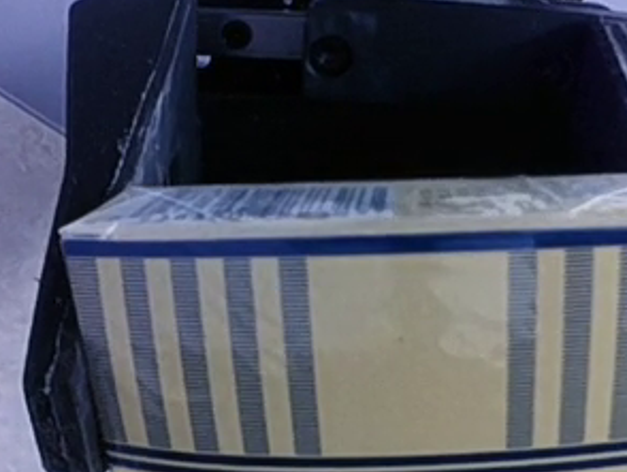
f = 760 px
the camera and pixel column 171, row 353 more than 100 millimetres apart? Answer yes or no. no
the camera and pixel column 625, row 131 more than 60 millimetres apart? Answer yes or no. yes
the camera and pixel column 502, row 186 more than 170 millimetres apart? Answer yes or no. no
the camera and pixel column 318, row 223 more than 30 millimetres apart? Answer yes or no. yes
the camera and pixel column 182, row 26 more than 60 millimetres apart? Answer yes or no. yes
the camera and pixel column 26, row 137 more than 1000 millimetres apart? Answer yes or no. no
